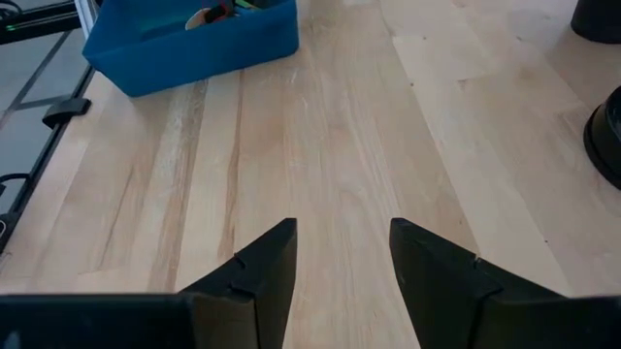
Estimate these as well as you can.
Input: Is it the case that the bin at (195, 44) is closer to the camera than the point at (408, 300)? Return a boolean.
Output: False
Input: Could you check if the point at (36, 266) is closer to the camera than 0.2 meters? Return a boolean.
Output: False
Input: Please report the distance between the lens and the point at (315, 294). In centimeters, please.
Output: I'd say 22.4 centimeters.
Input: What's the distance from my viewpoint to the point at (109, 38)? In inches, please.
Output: Around 15.6 inches.
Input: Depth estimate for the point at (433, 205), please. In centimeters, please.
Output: Its depth is about 24.9 centimeters.
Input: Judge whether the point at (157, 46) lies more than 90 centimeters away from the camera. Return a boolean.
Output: False
